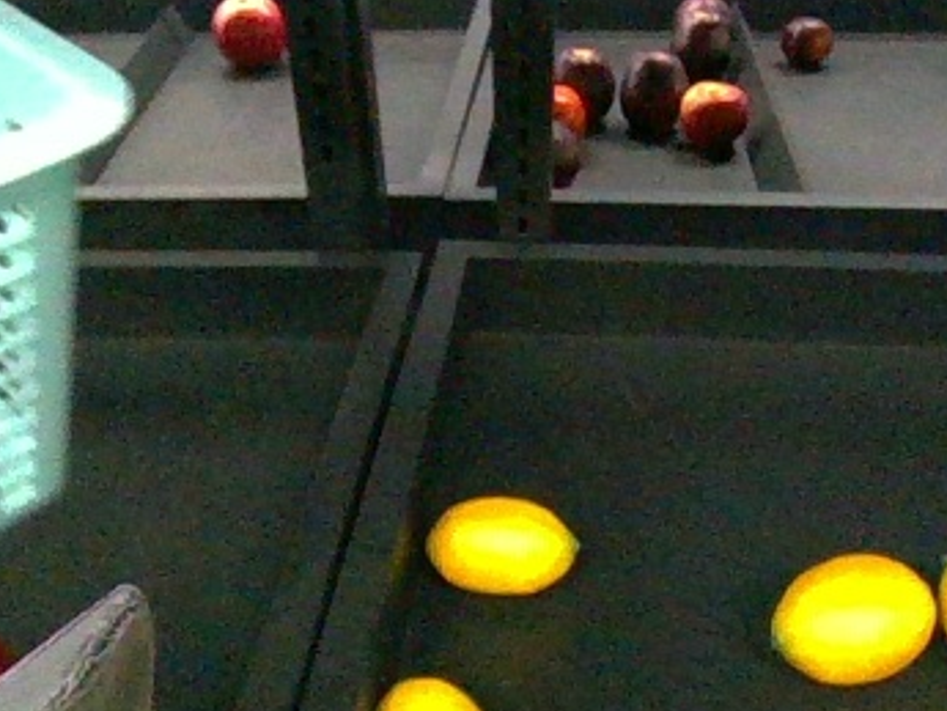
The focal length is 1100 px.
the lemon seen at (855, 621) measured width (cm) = 8.6
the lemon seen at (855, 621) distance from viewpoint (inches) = 22.6
